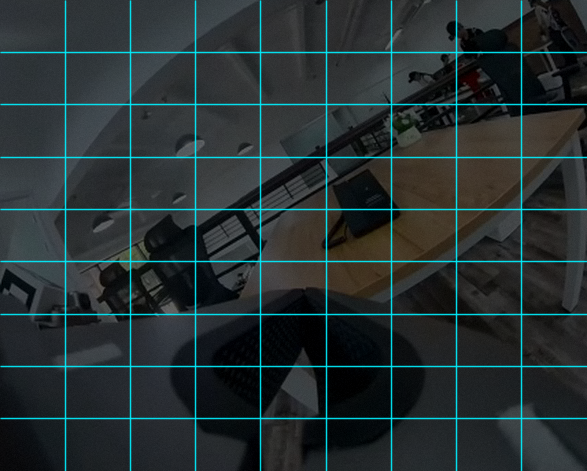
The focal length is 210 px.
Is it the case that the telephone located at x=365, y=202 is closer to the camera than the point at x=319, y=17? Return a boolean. True
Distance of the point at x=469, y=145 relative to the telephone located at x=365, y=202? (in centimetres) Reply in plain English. ~41.0 centimetres
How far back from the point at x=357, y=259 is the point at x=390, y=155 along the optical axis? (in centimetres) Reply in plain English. That's about 58.3 centimetres.
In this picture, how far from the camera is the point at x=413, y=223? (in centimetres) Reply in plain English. Roughly 38.3 centimetres.
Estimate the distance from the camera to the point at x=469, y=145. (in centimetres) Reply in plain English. That's 47.4 centimetres.
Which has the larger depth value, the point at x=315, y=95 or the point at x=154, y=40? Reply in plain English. The farther one is the point at x=315, y=95.
